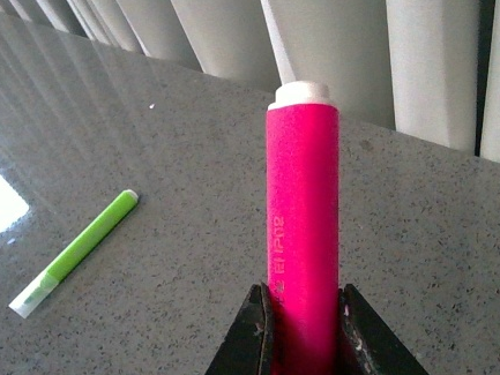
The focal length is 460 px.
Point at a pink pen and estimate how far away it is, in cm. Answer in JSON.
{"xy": [301, 115], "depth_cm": 9.2}
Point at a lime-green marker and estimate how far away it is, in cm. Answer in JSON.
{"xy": [83, 244], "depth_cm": 36.9}
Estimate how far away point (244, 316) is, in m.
0.086
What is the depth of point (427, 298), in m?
0.272
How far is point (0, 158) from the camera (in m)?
0.538
